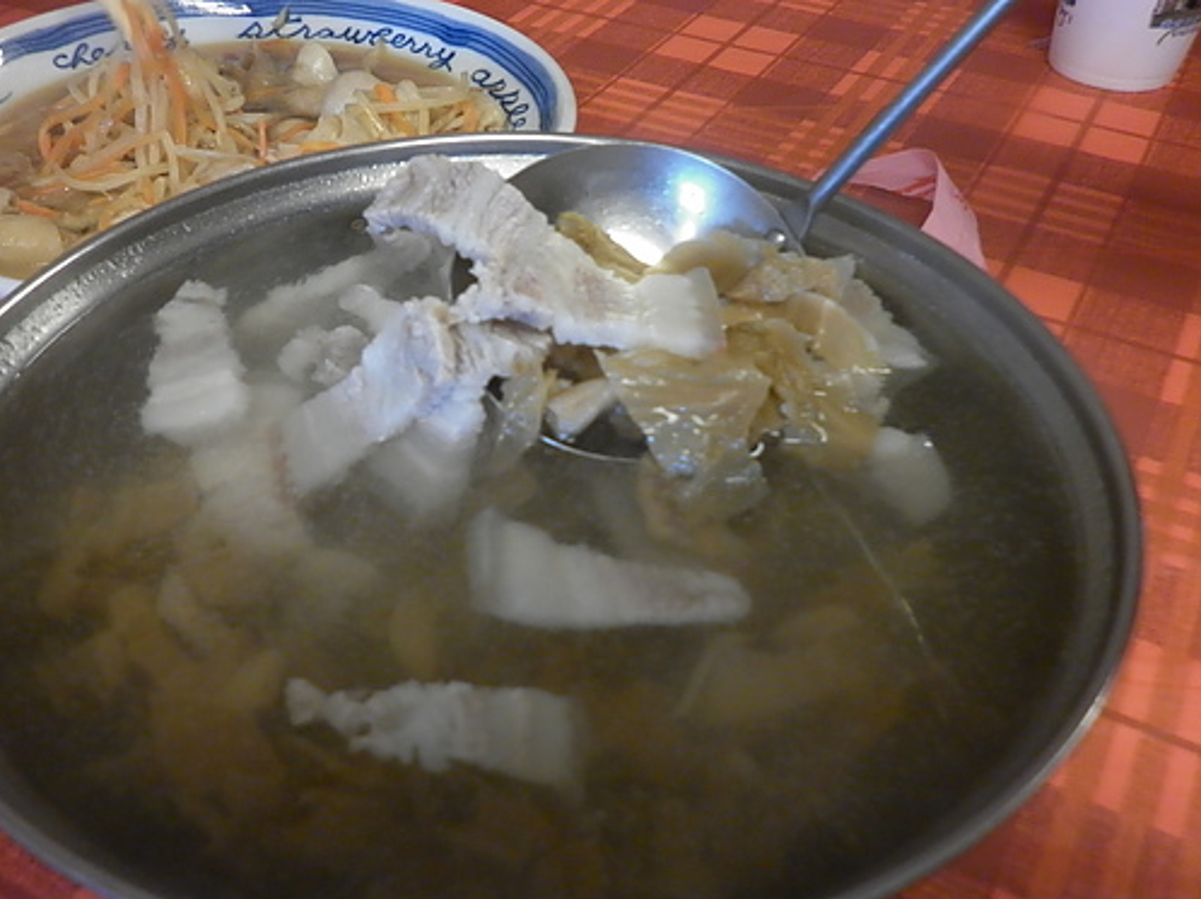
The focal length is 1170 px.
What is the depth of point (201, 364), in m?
0.305
